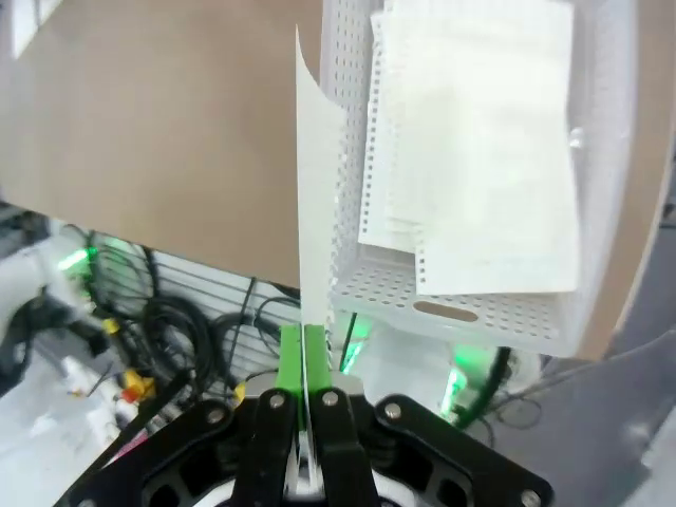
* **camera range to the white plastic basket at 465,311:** 0.297 meters
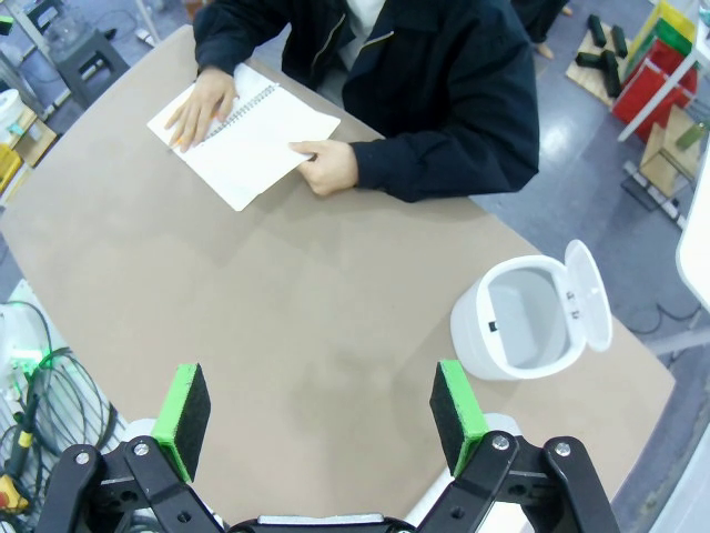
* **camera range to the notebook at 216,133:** 0.624 meters
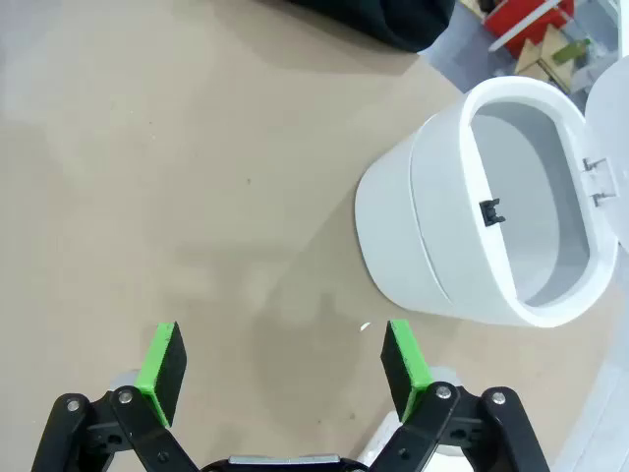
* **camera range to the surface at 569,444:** 0.319 meters
